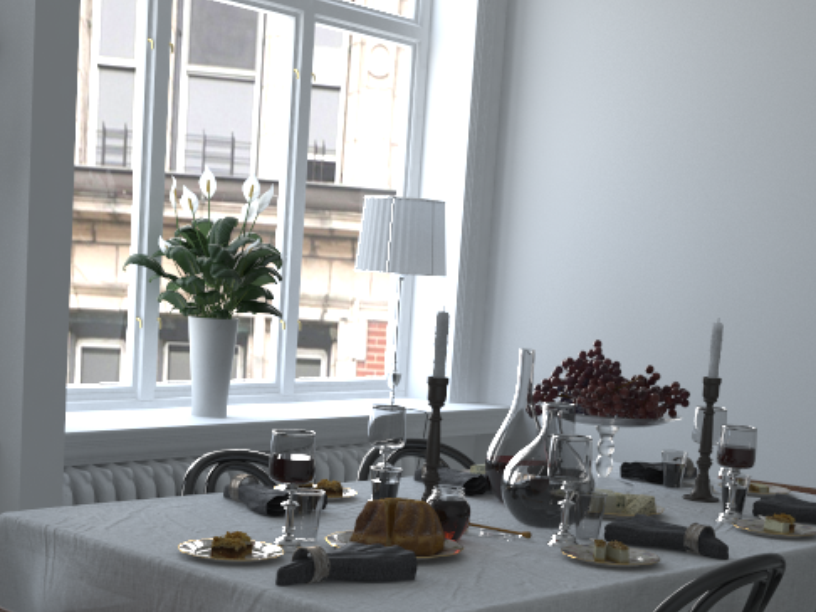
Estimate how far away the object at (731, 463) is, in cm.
331.8
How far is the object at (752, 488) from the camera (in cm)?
383.5
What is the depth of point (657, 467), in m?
3.946
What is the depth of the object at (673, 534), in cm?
296.7
